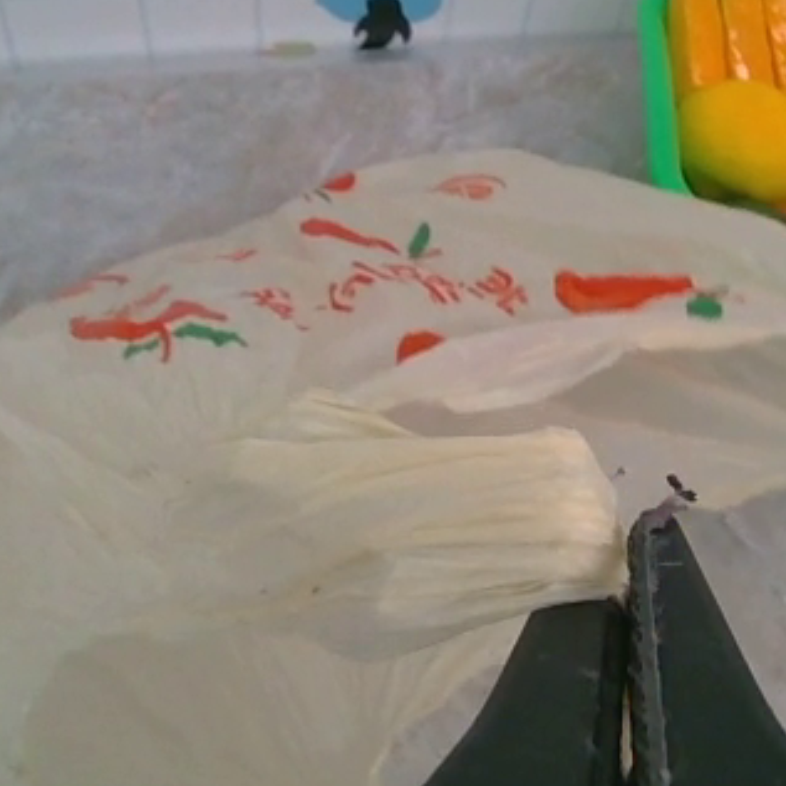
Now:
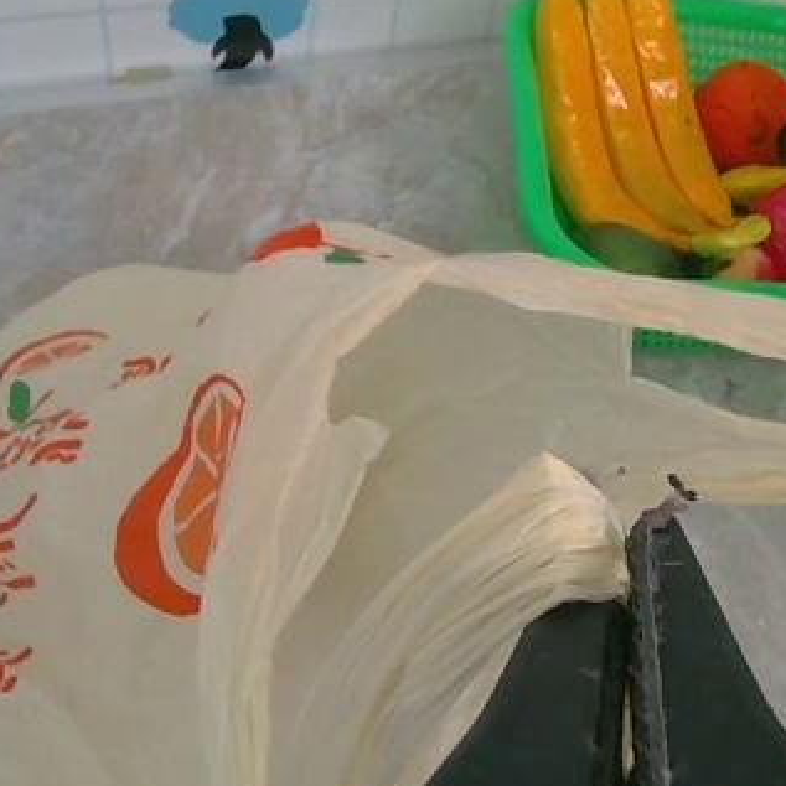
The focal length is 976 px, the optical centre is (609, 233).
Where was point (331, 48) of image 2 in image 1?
[466, 34]
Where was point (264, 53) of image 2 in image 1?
[401, 34]
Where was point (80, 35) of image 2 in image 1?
[234, 7]
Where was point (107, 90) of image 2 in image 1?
[255, 60]
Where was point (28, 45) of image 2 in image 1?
[187, 14]
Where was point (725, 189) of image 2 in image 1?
out of view
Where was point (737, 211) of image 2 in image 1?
out of view
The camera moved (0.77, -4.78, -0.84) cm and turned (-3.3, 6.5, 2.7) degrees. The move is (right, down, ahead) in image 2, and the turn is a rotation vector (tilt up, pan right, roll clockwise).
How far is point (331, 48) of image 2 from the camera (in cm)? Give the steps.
Match in image 1: (466, 34)
Lens distortion: small
Without the rotation = (466, 34) rotated by (3.3, -6.5, -2.7) degrees = (337, -21)
Shift in y = -21 - 48 = -69 px
Pixels from centre = -21 - 233 = -254 px
Depth = (focal length * move down - pixels from centre * move ahead) / shift = (976 * (-4.78) - (-254) * (-0.84)) / (-69) = (-4665.28 - 213.36) / (-69) = -4878.64 / (-69) = 70.7 cm
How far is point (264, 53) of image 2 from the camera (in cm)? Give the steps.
Match in image 1: (401, 34)
Lens distortion: small
Without the rotation = (401, 34) rotated by (3.3, -6.5, -2.7) degrees = (267, -20)
Shift in y = -20 - 53 = -73 px
Pixels from centre = -20 - 233 = -253 px
Depth = (focal length * move down - pixels from centre * move ahead) / shift = (976 * (-4.78) - (-253) * (-0.84)) / (-73) = (-4665.28 - 212.52) / (-73) = -4877.8 / (-73) = 66.8 cm
